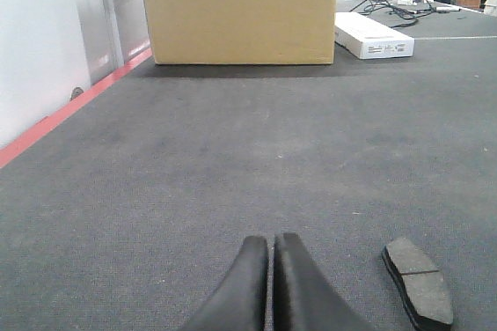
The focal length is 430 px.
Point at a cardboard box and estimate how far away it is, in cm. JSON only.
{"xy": [215, 13], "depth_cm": 104.0}
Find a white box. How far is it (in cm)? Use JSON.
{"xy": [364, 37], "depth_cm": 114.6}
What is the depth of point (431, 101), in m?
0.789
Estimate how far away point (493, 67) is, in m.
1.012
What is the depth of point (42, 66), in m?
0.786
